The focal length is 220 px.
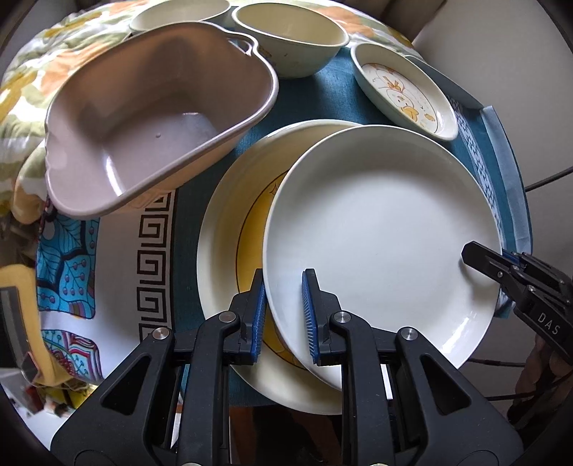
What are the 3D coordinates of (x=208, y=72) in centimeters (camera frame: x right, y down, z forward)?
(-6.0, -11.6, 13.5)

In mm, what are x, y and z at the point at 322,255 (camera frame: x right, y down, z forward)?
(22, 21, 132)

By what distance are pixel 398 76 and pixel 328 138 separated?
0.24 meters

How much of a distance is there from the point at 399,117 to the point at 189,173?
19.7cm

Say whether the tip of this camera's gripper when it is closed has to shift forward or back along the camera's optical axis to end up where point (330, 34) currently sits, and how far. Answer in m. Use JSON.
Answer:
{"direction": "forward", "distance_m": 0.034}

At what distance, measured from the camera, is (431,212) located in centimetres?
15.1

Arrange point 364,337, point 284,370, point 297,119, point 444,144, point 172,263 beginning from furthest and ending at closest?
point 444,144 → point 297,119 → point 172,263 → point 284,370 → point 364,337

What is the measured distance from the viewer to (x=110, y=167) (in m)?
0.12

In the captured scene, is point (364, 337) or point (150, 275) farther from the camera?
point (150, 275)

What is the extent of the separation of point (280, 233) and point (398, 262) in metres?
0.09

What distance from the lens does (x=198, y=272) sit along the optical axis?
0.328 feet

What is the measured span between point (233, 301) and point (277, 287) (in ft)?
0.10

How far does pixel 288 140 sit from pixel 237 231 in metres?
0.06

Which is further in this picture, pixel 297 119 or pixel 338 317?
pixel 297 119

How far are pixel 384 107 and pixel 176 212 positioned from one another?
0.21 meters

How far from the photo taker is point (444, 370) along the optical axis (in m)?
0.04

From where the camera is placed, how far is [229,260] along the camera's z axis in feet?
0.39

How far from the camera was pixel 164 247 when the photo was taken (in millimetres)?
126

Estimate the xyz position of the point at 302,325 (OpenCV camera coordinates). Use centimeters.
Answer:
(0.9, 5.5, 10.7)

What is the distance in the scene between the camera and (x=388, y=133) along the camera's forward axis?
0.14 m

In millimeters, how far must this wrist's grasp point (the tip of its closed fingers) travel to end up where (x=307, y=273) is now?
22

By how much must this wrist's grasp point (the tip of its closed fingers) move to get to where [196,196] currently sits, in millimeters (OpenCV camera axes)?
(-60, -51, 9)

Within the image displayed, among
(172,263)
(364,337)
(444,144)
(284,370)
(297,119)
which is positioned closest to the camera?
(364,337)

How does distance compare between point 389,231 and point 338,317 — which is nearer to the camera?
point 338,317

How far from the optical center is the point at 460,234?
144mm

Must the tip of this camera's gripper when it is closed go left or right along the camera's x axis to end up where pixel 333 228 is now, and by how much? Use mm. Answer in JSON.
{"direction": "right", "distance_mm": 31}

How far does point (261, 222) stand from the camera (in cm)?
13.3
